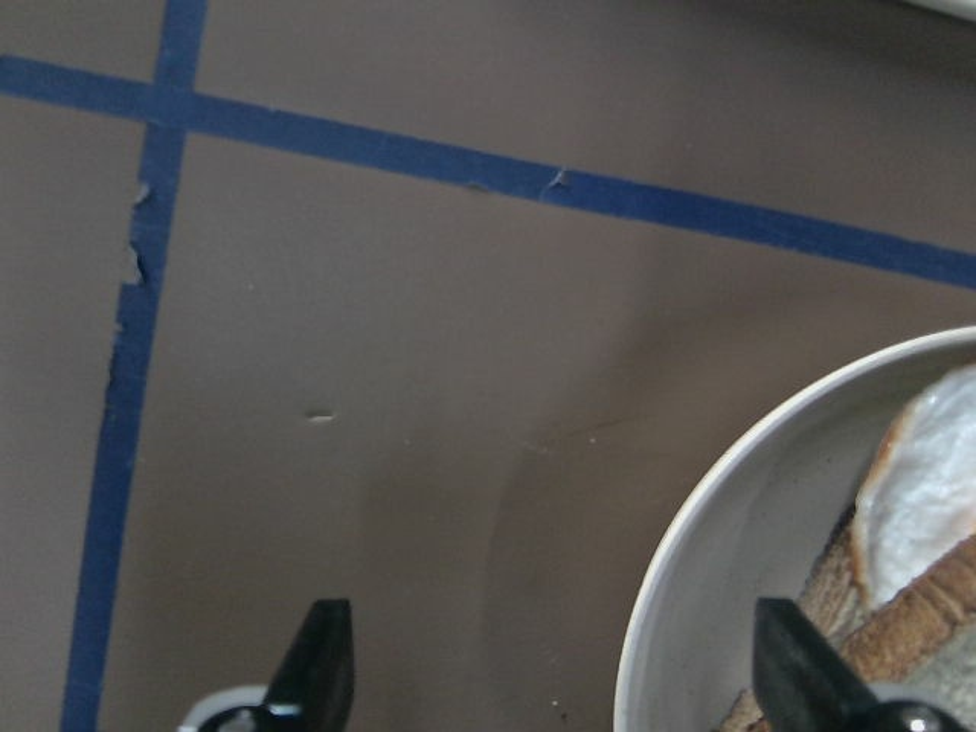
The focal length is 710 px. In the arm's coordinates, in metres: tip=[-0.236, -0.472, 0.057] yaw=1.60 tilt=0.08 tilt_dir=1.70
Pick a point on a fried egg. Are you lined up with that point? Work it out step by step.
Fried egg: at (917, 496)
Going straight down, the gripper lands at: (525, 556)
Offset right in the picture ≈ 0.099 m
Offset up in the picture ≈ 0.020 m
Picture right, in the arm's axes = (cos(yaw), sin(yaw)) = (cos(1.60), sin(1.60)) = (-0.029, 1.000)
Picture up, in the arm's axes = (-sin(yaw), cos(yaw)) = (-1.000, -0.029)
Move = offset right × picture right + offset up × picture up = 0.099 × (-0.029, 1.000) + 0.020 × (-1.000, -0.029) = (-0.023, 0.098) m
Target = tip + move = (-0.236, -0.472) + (-0.023, 0.098) = (-0.259, -0.374) m
Distance to move = √((-0.023)² + 0.098²) = 0.101 m
Lined up (within 0.02 m)? 0.101 ≥ 0.02, so no
